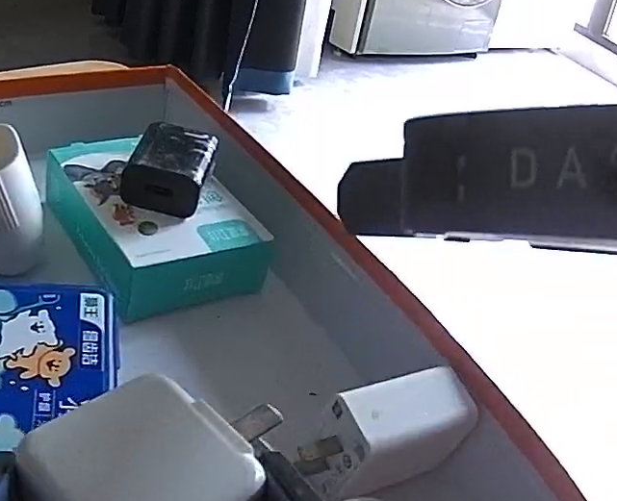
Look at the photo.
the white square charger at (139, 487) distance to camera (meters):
0.119
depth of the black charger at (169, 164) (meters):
0.292
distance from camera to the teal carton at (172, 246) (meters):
0.282
